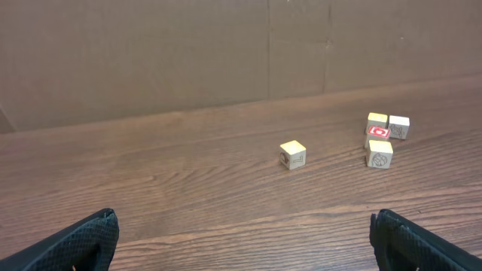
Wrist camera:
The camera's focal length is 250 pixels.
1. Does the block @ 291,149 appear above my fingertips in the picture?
yes
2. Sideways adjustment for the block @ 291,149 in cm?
right 7.7 centimetres
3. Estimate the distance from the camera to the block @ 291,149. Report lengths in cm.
37.7 centimetres
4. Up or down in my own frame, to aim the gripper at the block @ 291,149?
down
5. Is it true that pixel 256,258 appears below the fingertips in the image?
yes
